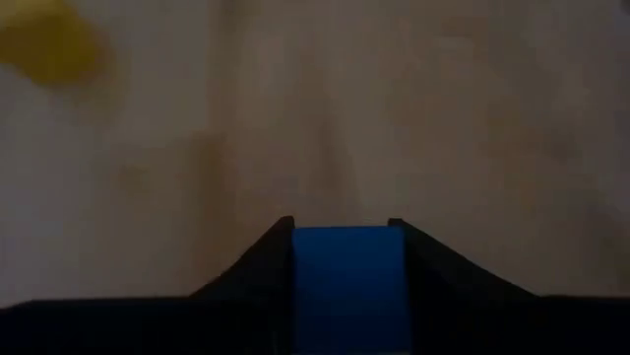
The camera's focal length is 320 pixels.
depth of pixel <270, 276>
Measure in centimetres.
Roughly 6.7 cm
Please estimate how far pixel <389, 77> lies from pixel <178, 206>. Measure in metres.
Roughly 0.101 m
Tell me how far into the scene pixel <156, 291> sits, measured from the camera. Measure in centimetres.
Roughly 10.7 cm
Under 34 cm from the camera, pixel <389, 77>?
Yep
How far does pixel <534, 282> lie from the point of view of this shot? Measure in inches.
Roughly 4.1 in
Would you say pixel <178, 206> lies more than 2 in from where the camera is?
Yep
